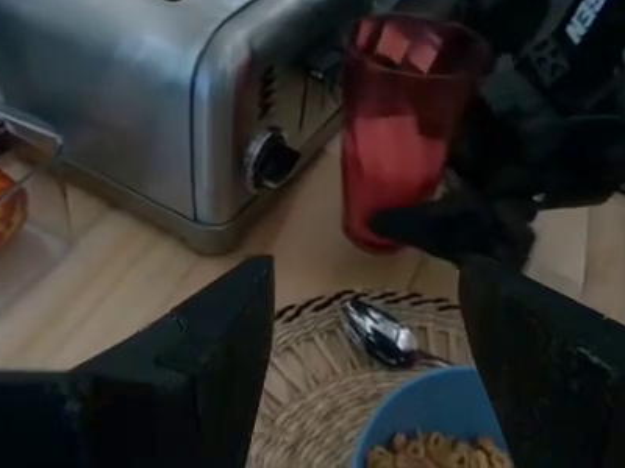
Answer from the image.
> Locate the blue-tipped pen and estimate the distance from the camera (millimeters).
blue-tipped pen not visible
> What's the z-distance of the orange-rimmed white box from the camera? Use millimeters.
orange-rimmed white box not visible
